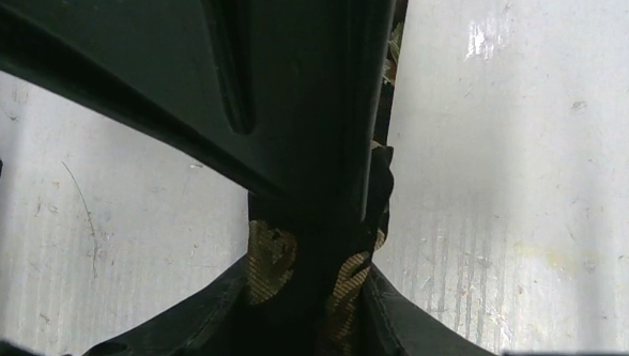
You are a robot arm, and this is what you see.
closest to lens, pixel (x=221, y=285) or pixel (x=410, y=87): Pixel (x=221, y=285)
dist pixel (x=494, y=327) to pixel (x=460, y=136): 6 centimeters
measured depth of pixel (x=132, y=66): 7 centimeters
pixel (x=531, y=12) depth estimate: 16 centimeters
